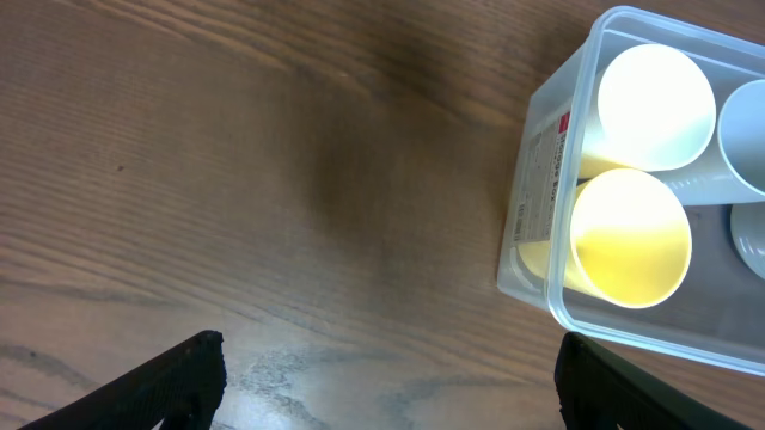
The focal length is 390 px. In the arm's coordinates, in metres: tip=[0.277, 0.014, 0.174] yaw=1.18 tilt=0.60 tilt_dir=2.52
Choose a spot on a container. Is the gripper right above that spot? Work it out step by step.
Container: at (702, 327)
Spot straight below the gripper: (345, 293)
Error right in the image: about 0.287 m
Error up in the image: about -0.030 m
Image right, in the arm's axes = (cos(yaw), sin(yaw)) = (cos(1.18), sin(1.18)) = (0.381, 0.925)
Image up, in the arm's axes = (-sin(yaw), cos(yaw)) = (-0.925, 0.381)
Move = error right * image right + error up * image up = 0.287 * (0.381, 0.925) + (-0.030) * (-0.925, 0.381) = (0.137, 0.254) m
Goal = tip + move = (0.277, 0.014) + (0.137, 0.254) = (0.414, 0.268) m
Length of the move = sqrt(0.137^2 + 0.254^2) = 0.289 m
Lined up (within 0.02 m)? 0.289 >= 0.02, so no
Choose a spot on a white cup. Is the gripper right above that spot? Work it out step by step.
White cup: at (649, 129)
Spot straight below the gripper: (345, 293)
Error right in the image: about 0.172 m
Error up in the image: about 0.100 m
Image right, in the arm's axes = (cos(yaw), sin(yaw)) = (cos(1.18), sin(1.18)) = (0.381, 0.925)
Image up, in the arm's axes = (-sin(yaw), cos(yaw)) = (-0.925, 0.381)
Move = error right * image right + error up * image up = 0.172 * (0.381, 0.925) + 0.100 * (-0.925, 0.381) = (-0.027, 0.197) m
Goal = tip + move = (0.277, 0.014) + (-0.027, 0.197) = (0.250, 0.211) m
Length of the move = sqrt((-0.027)^2 + 0.197^2) = 0.199 m
Lined up (within 0.02 m)? 0.199 >= 0.02, so no
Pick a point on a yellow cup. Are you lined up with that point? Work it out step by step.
Yellow cup: at (628, 262)
Spot straight below the gripper: (345, 293)
Error right in the image: about 0.173 m
Error up in the image: about 0.023 m
Image right, in the arm's axes = (cos(yaw), sin(yaw)) = (cos(1.18), sin(1.18)) = (0.381, 0.925)
Image up, in the arm's axes = (-sin(yaw), cos(yaw)) = (-0.925, 0.381)
Move = error right * image right + error up * image up = 0.173 * (0.381, 0.925) + 0.023 * (-0.925, 0.381) = (0.045, 0.169) m
Goal = tip + move = (0.277, 0.014) + (0.045, 0.169) = (0.322, 0.183) m
Length of the move = sqrt(0.045^2 + 0.169^2) = 0.175 m
Lined up (within 0.02 m)? 0.175 >= 0.02, so no
